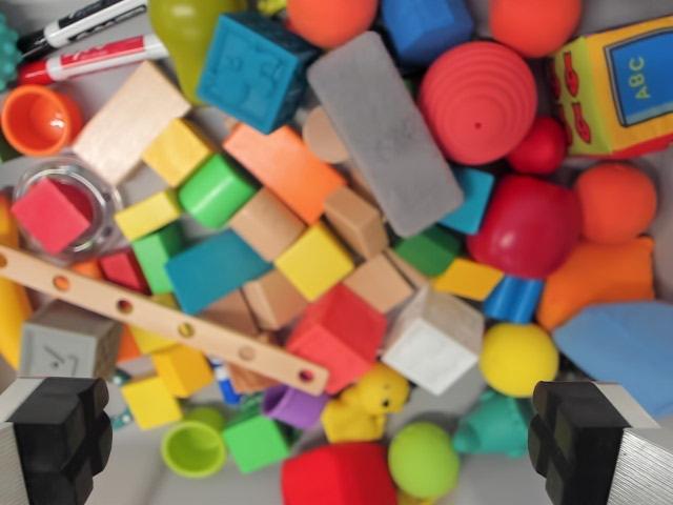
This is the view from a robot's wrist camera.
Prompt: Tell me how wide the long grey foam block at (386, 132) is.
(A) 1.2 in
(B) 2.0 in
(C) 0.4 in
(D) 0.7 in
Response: (B) 2.0 in

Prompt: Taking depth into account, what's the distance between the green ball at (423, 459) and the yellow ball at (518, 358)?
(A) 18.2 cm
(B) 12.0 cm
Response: (B) 12.0 cm

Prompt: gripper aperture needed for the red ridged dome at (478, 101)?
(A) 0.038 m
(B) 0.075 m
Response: (B) 0.075 m

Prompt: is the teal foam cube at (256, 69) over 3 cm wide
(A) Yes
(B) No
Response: (A) Yes

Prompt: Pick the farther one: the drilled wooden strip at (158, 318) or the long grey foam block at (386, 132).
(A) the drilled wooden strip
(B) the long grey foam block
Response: (A) the drilled wooden strip

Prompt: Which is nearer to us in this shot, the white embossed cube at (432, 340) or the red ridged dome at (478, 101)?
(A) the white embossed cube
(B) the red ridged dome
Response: (B) the red ridged dome

